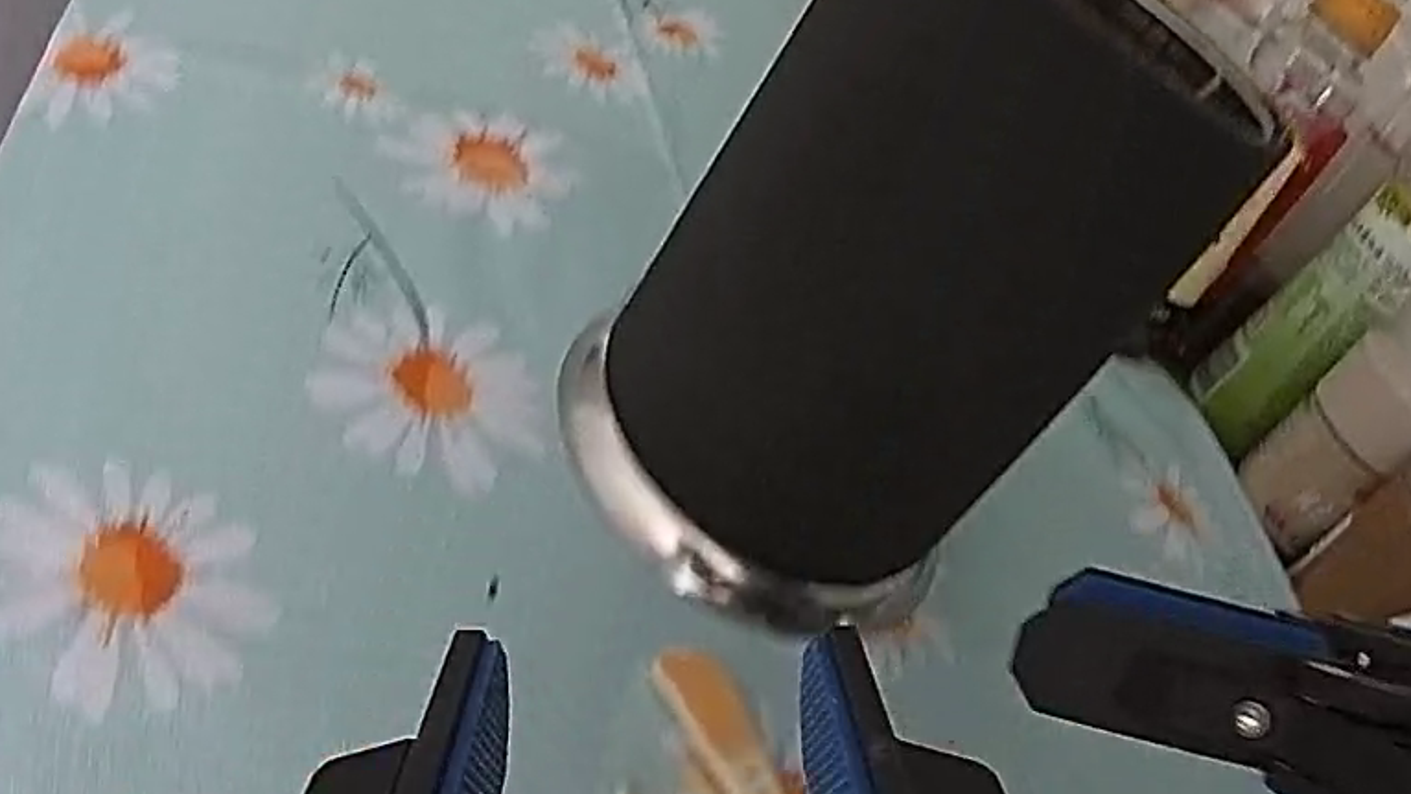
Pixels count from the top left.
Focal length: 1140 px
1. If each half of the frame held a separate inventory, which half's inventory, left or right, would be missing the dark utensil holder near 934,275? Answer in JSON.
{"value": "left"}
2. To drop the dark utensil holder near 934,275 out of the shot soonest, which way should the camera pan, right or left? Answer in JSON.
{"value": "left"}
